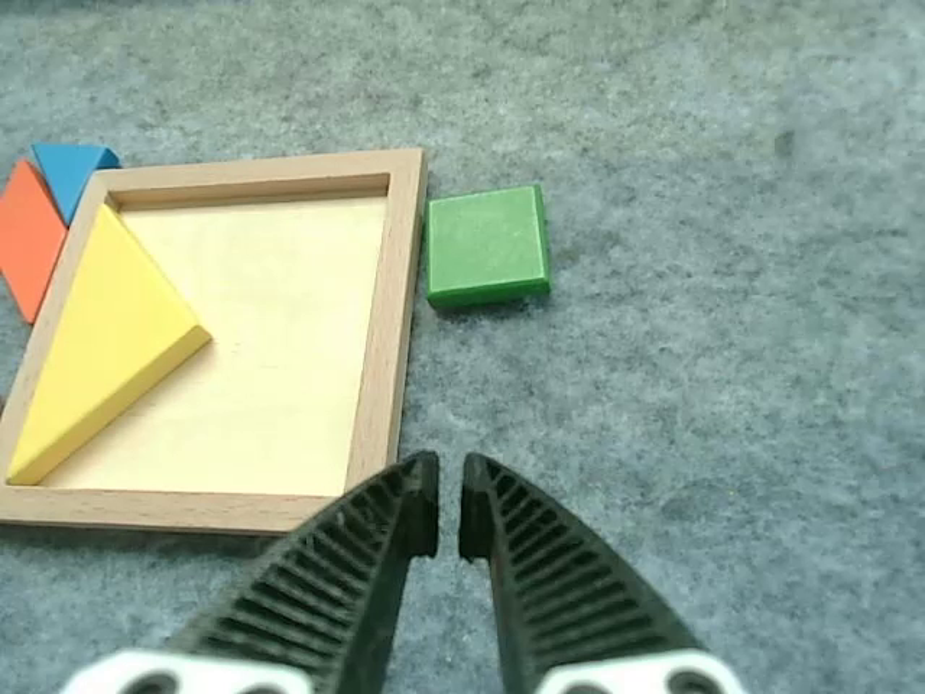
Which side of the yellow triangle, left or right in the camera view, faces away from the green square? Left
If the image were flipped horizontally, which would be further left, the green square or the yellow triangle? The green square
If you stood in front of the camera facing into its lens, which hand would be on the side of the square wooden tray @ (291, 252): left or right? Right
